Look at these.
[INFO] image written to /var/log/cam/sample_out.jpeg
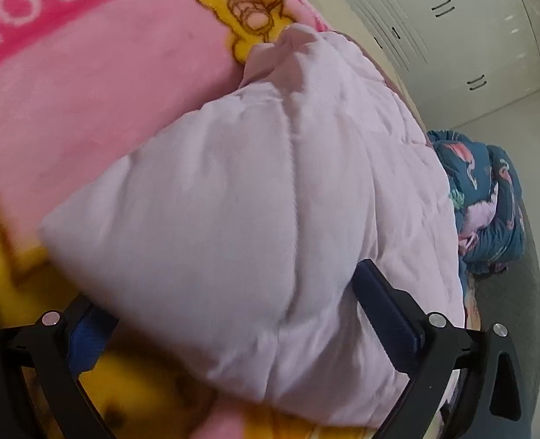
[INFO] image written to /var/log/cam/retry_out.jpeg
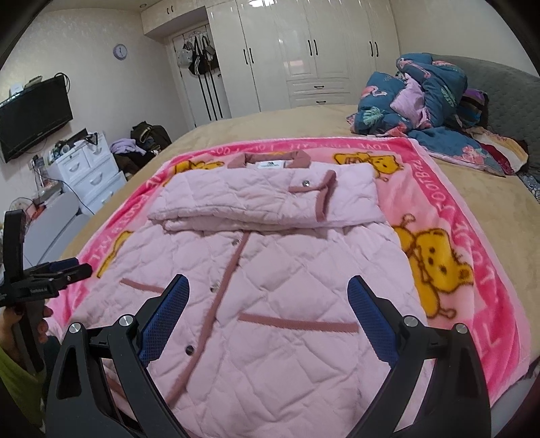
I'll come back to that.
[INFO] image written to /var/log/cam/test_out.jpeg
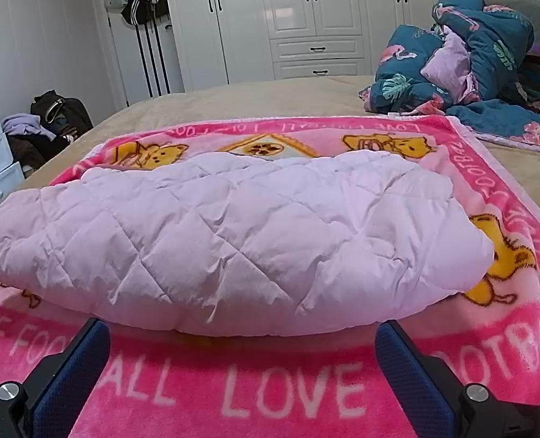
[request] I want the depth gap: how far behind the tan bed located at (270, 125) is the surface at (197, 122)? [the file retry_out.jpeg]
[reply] 200.2 centimetres, approximately.
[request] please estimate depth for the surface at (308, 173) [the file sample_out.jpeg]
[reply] Its depth is about 9.2 centimetres.
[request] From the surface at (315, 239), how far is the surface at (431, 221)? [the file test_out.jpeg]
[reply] I'd say 10.0 centimetres.
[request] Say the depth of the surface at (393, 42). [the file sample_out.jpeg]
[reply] 181.7 centimetres, roughly.
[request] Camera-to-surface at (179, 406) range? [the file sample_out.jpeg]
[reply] Roughly 11.3 centimetres.
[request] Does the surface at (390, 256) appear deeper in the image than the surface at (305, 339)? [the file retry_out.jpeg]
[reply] Yes.
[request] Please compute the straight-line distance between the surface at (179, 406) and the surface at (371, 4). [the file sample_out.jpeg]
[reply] roughly 256.5 centimetres
